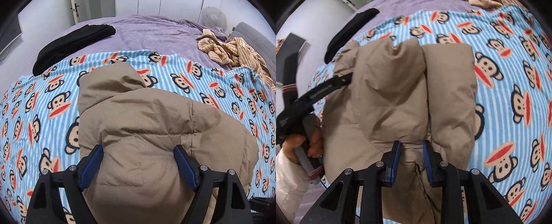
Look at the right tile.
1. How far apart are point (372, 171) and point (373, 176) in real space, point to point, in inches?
0.2 in.
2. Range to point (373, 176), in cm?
6.1 cm.
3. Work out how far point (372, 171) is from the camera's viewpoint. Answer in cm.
6.6 cm.
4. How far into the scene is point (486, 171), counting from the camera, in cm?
9.4 cm.
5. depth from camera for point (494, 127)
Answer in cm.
10.9 cm.
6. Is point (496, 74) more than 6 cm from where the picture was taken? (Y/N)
Y.
